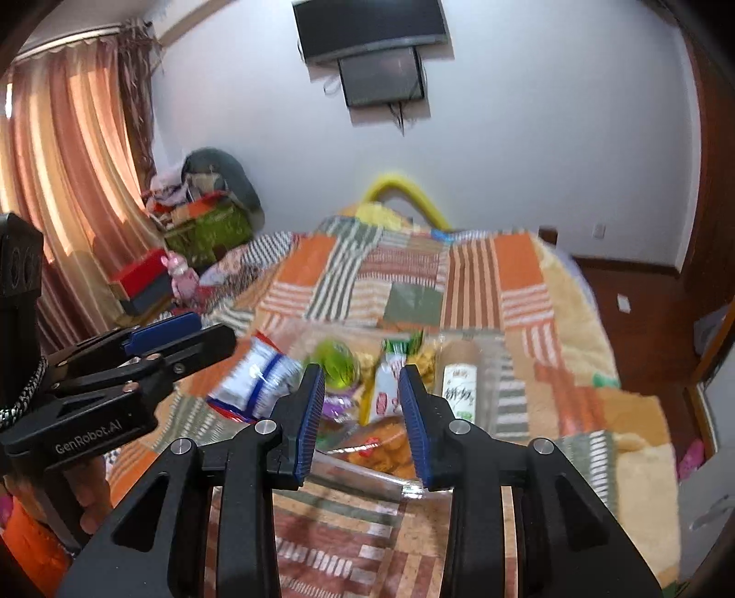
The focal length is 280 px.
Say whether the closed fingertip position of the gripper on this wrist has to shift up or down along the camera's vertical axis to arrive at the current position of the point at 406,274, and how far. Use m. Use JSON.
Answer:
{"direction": "up", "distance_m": 0.103}

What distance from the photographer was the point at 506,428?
0.245 meters

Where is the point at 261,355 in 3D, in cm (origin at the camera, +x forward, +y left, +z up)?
(26.0, 9.4, -4.7)

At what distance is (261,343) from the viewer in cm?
27.5

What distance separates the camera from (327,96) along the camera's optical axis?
118.5 centimetres

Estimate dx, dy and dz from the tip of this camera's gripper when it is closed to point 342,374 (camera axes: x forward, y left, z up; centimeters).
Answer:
(13.4, 1.7, -2.7)

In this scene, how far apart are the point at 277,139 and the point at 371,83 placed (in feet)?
2.102

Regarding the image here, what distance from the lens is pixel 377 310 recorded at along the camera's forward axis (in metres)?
0.546

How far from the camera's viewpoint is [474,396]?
0.185m

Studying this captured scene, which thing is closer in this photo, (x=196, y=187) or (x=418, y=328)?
(x=418, y=328)

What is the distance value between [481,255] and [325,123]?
3.871ft

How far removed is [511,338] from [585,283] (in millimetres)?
269

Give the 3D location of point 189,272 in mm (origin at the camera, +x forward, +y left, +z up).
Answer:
(994, 686, 138)

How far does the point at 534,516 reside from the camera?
46 millimetres

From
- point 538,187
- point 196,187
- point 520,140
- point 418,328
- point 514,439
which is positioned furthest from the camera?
point 196,187

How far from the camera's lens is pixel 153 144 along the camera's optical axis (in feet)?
4.715

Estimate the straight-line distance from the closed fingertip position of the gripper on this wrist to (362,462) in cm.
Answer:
10.7

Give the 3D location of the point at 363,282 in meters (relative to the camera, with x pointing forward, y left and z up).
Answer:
(0.605, -0.009, 0.050)

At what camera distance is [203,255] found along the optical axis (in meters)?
1.456

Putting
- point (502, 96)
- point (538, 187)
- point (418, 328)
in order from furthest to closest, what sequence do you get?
point (538, 187), point (502, 96), point (418, 328)

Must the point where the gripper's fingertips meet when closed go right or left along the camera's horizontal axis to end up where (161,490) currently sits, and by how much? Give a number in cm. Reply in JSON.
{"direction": "left", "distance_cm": 5.3}

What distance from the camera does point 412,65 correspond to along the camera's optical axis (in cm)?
93.7

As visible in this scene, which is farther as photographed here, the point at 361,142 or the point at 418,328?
the point at 361,142

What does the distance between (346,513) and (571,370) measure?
0.376 metres

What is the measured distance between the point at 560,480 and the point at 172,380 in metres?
0.148

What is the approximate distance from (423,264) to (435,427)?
57.8 cm

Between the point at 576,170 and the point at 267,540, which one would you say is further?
the point at 576,170
